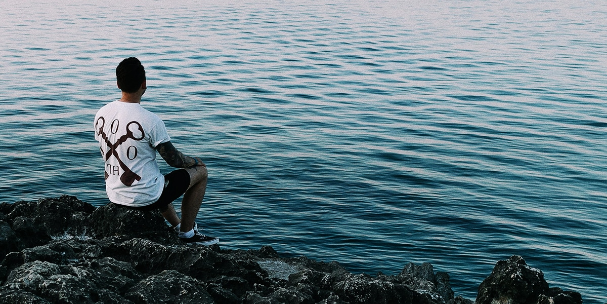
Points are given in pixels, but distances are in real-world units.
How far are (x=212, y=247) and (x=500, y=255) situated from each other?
4336mm

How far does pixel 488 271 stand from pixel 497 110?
1039 centimetres

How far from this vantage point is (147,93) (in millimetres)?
21047

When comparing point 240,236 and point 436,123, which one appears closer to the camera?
point 240,236

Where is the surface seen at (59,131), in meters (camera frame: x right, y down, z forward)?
(-5.51, -0.45, 16.55)

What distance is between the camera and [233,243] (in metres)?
10.5

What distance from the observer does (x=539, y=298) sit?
6.82m

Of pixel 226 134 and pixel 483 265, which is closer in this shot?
pixel 483 265

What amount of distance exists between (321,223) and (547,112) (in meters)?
10.3

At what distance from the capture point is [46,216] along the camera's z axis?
8.25m

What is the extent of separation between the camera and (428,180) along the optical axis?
13.5 meters

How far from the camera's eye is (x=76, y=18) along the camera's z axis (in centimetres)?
3928

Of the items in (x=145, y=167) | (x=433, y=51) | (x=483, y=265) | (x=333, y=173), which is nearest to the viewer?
(x=145, y=167)

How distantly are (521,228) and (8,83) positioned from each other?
16501mm

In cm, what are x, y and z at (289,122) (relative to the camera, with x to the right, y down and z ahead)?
(-34, -72, 1773)

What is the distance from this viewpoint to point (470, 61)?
27.3 m

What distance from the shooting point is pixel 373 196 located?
494 inches

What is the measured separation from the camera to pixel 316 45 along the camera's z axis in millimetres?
30719

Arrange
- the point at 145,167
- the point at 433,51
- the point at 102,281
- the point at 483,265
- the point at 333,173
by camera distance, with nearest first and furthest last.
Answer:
the point at 102,281 → the point at 145,167 → the point at 483,265 → the point at 333,173 → the point at 433,51

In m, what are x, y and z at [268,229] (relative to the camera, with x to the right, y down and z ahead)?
(-0.53, 1.17, 11.09)

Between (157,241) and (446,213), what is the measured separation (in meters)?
5.85

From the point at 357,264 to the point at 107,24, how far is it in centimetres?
3006

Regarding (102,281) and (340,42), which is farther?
(340,42)
